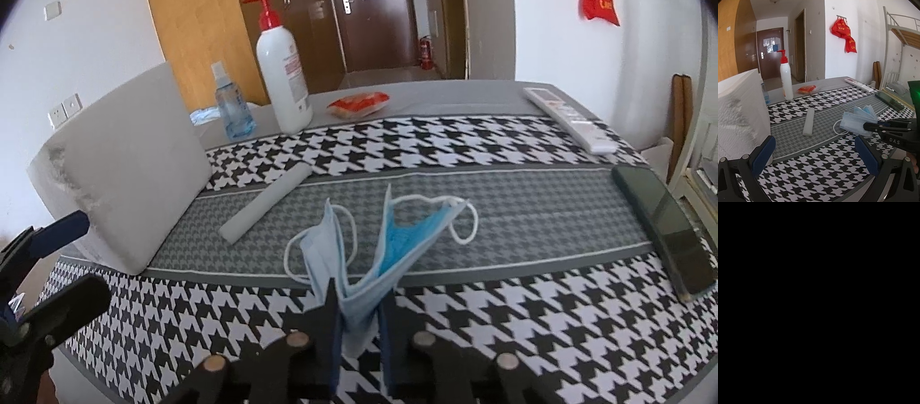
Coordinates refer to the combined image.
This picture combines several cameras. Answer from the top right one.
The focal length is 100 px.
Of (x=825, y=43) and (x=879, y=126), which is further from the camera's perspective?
(x=825, y=43)

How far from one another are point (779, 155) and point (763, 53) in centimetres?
381.2

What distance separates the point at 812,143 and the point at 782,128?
0.10 metres

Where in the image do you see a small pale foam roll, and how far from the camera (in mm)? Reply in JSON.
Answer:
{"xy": [808, 123], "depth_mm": 251}

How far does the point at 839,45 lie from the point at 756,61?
9.140 ft

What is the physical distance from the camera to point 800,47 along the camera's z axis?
2.40 meters

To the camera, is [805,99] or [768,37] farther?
[768,37]

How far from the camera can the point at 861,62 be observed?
1709mm

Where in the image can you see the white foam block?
(729, 115)

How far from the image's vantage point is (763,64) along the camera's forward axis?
2999 millimetres

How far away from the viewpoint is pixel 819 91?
0.45m

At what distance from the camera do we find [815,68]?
5.643 feet

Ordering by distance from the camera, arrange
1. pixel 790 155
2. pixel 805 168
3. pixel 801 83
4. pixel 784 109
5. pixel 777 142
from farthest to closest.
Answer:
pixel 801 83 → pixel 784 109 → pixel 777 142 → pixel 790 155 → pixel 805 168

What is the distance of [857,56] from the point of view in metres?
1.59

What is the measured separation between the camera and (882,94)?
1.357 ft

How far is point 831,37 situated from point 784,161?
154.1 centimetres

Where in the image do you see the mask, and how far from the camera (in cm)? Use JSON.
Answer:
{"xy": [857, 123], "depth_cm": 21.2}

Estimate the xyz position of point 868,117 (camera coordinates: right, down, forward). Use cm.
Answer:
(12.0, 3.8, 20.6)

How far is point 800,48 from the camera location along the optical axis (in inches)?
95.55

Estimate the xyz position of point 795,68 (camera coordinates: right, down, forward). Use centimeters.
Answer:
(-75.0, -105.6, 287.6)
